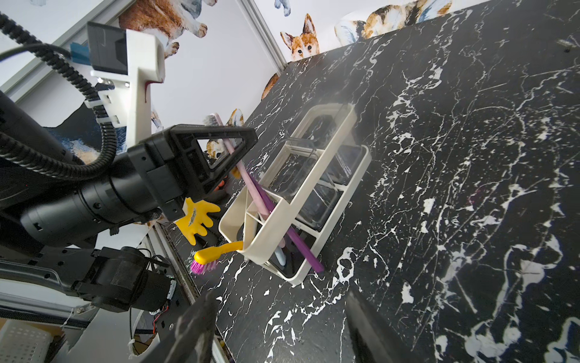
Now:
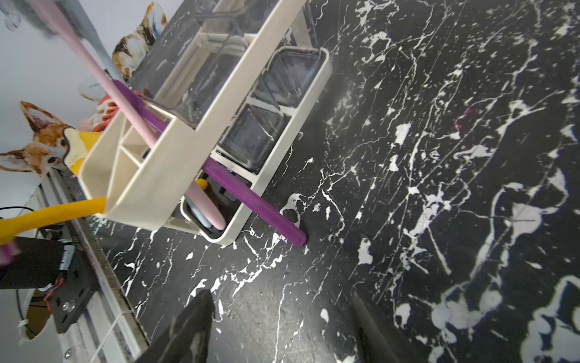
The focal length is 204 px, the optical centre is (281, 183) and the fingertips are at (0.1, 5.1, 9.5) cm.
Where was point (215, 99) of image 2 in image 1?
[301, 186]
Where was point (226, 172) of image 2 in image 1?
[295, 230]
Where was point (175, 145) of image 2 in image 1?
[279, 213]
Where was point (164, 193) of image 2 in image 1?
[270, 241]
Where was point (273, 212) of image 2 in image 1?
[332, 261]
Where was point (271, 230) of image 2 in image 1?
[331, 275]
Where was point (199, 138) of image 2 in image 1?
[291, 208]
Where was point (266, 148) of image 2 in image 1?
[326, 213]
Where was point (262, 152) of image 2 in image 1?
[323, 216]
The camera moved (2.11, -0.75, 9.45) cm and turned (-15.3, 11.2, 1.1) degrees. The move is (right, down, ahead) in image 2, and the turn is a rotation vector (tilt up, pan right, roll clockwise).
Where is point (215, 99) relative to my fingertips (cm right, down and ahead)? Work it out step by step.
Same point in image 1: (301, 186)
Lens distortion: small
Corrected for the turn = (301, 186) rotated by (15.3, -11.2, -1.1) degrees = (260, 130)
Shift in x = 260 - 215 = 45 px
Pixels from centre = 260 - 281 = -21 px
Depth = (focal length · move right - pixels from centre · move ahead) / shift = (204 · 2.11 - (-21) · 9.45) / 45 = (430.44 - (-198.45)) / 45 = 628.89 / 45 = 14.0 cm
Right of the camera ≈ -4.5 cm
Down from the camera ≈ -5.4 cm
From the fingertips = (right, down, depth) - fingertips = (-4.5, -5.4, 14.0) - (0.1, 5.1, 9.5) = (-4.6, -10.5, 4.5) cm
Would closing now pinch that exact spot? no
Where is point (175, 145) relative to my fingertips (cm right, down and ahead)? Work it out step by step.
Same point in image 1: (279, 213)
Lens distortion: small
Corrected for the turn = (279, 213) rotated by (15.3, -11.2, -1.1) degrees = (238, 158)
Shift in x = 238 - 175 = 63 px
Pixels from centre = 238 - 281 = -43 px
Depth = (focal length · move right - pixels from centre · move ahead) / shift = (204 · 2.11 - (-43) · 9.45) / 63 = (430.44 - (-406.35)) / 63 = 836.79 / 63 = 13.3 cm
Right of the camera ≈ -6.9 cm
Down from the camera ≈ -2.3 cm
From the fingertips = (right, down, depth) - fingertips = (-6.9, -2.3, 13.3) - (0.1, 5.1, 9.5) = (-7.0, -7.4, 3.8) cm
Would closing now pinch that exact spot? no
